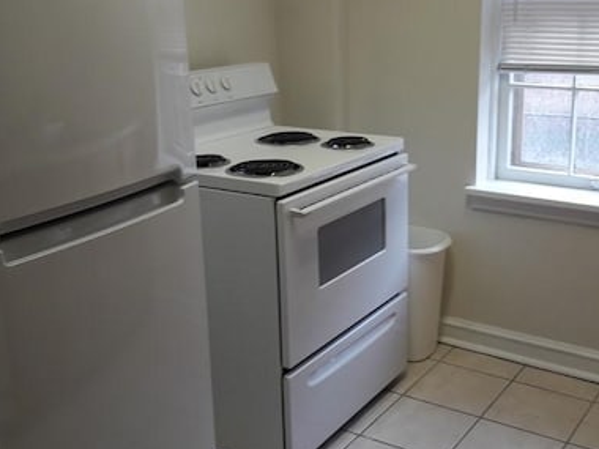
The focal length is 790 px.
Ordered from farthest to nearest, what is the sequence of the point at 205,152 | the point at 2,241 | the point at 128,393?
the point at 205,152, the point at 128,393, the point at 2,241

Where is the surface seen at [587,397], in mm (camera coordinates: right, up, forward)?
(1042, -630, 2813)

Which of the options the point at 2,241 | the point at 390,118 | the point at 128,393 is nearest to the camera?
the point at 2,241

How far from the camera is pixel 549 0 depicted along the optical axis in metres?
2.76

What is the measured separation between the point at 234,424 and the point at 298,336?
392 mm

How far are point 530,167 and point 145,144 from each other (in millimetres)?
1790

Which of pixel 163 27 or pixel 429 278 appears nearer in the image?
pixel 163 27

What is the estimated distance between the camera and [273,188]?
218 cm

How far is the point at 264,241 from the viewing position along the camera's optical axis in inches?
88.2

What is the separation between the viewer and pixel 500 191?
2.95 metres

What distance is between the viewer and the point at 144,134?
1708mm

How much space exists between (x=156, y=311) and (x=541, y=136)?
1768mm

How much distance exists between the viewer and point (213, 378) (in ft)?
8.20

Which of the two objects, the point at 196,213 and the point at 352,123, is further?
the point at 352,123

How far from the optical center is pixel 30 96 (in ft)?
4.79

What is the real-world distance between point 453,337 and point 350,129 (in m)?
0.96

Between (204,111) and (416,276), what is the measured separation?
3.27 feet

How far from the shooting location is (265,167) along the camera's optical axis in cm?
234

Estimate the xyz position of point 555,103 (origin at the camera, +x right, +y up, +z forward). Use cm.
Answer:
(96, 46, 288)

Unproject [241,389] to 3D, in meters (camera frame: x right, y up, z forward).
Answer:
(-0.17, -0.50, 2.44)

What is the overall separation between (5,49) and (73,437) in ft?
2.55

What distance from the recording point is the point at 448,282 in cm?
322

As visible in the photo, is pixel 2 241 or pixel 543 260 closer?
pixel 2 241
